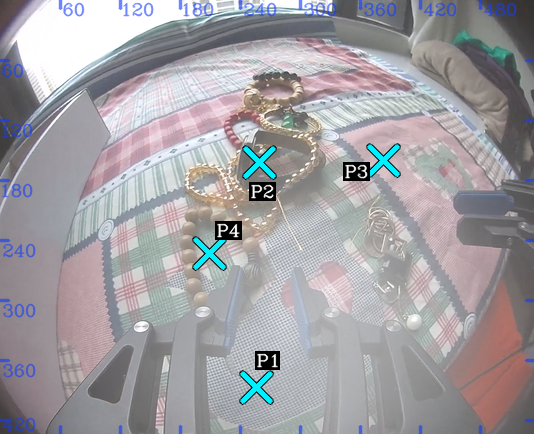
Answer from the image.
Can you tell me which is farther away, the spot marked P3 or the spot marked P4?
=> The spot marked P3.
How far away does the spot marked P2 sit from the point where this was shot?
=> 18.1 cm.
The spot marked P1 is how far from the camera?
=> 9.0 cm.
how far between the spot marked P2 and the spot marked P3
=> 12.6 cm.
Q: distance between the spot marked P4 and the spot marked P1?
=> 9.4 cm.
